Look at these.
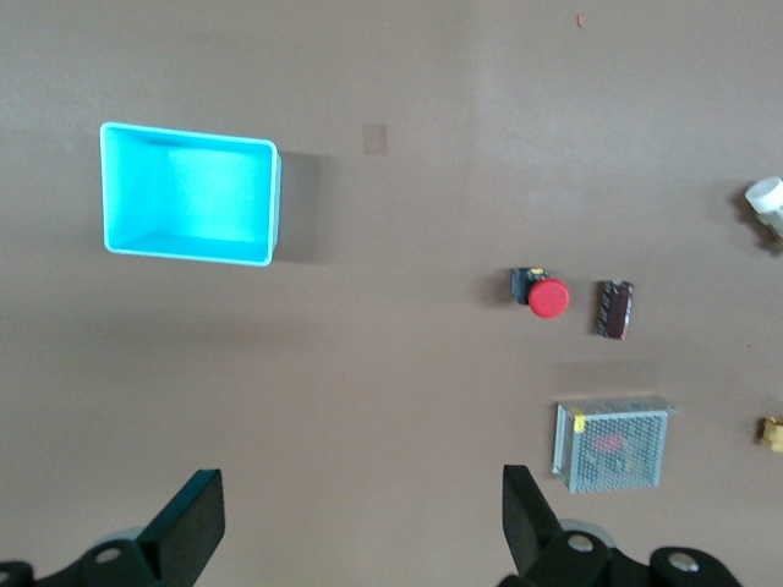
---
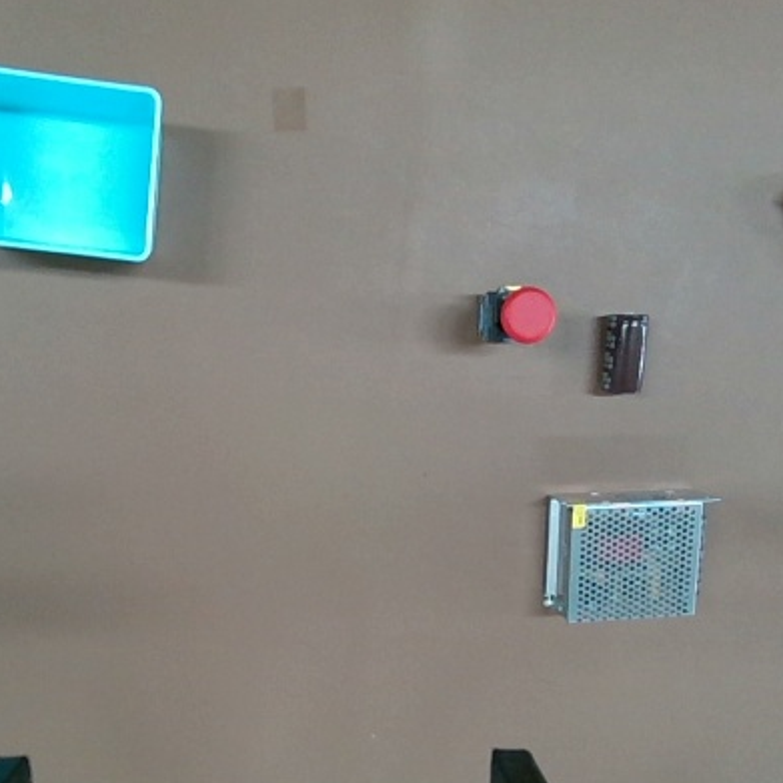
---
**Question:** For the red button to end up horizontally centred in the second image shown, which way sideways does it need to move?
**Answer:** left

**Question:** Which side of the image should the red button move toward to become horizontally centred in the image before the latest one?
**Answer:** left

